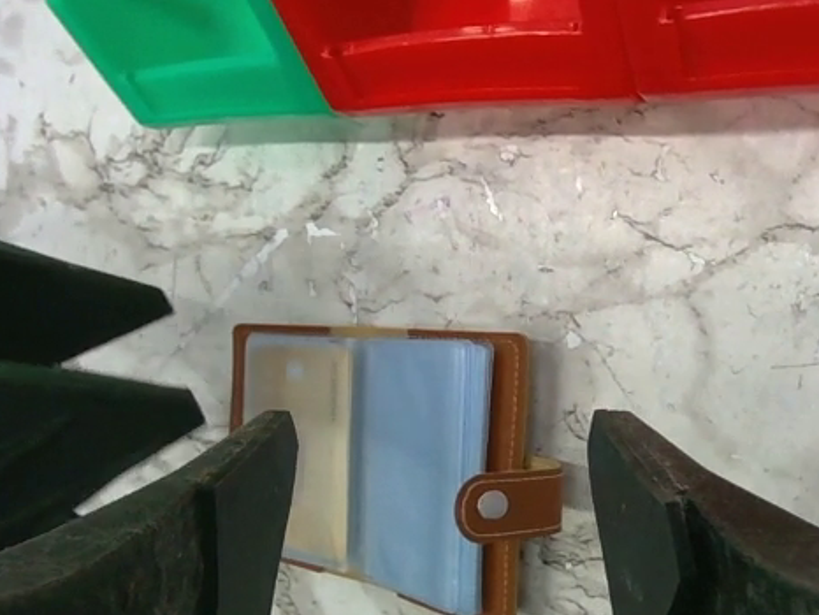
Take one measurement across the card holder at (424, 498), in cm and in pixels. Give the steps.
Real size ≈ 9.6 cm
Edges: (391, 587), (400, 330)
Size in pixels = sqrt((400 - 391)^2 + (587 - 330)^2) = 257 px
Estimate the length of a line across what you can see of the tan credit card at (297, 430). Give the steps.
Real size ≈ 8.7 cm
Edges: (297, 345), (297, 554)
Size in pixels = 554 - 345 = 209 px
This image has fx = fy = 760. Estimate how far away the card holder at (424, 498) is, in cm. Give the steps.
Depth = focal length * real size / size in pixels = 760 * 9.6 / 257 = 28.4 cm
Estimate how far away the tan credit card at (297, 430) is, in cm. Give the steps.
Depth = focal length * real size / size in pixels = 760 * 8.7 / 209 = 31.6 cm
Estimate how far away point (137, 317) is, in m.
0.305
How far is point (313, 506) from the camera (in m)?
0.313
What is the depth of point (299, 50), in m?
0.268
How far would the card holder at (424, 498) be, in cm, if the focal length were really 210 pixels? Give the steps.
Depth = focal length * real size / size in pixels = 210 * 9.6 / 257 = 7.8 cm
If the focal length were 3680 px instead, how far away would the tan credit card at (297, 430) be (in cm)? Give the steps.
Depth = focal length * real size / size in pixels = 3680 * 8.7 / 209 = 153.2 cm
